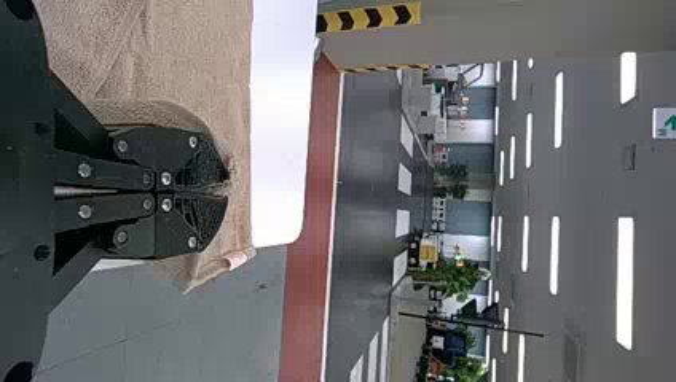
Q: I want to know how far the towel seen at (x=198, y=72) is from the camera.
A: 0.35 metres.
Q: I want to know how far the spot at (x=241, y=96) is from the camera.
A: 0.40 metres.
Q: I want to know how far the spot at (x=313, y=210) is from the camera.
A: 2.73 metres.
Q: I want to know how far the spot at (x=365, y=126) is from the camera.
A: 4.20 metres.
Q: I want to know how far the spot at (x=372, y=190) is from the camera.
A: 4.65 metres.
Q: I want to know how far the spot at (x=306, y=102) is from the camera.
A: 0.60 metres.
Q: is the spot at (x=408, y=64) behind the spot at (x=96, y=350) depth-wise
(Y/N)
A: Y.
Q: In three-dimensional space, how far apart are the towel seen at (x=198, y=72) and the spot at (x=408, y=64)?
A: 2.75 metres.
